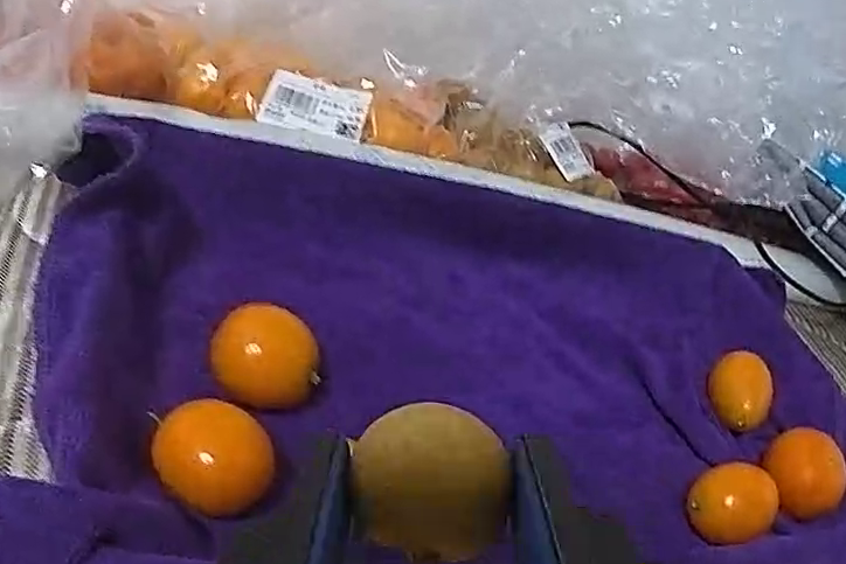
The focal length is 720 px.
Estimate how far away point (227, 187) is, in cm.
29.5
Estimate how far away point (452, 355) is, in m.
0.286
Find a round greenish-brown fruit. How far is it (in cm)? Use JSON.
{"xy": [431, 478], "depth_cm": 10.9}
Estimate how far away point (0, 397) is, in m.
0.194
